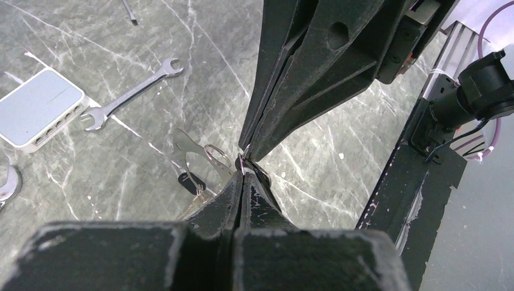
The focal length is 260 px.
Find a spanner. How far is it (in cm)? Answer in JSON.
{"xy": [100, 113], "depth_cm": 36.5}
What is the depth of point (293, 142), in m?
0.42
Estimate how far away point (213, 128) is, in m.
0.40
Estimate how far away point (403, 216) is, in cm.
41.1
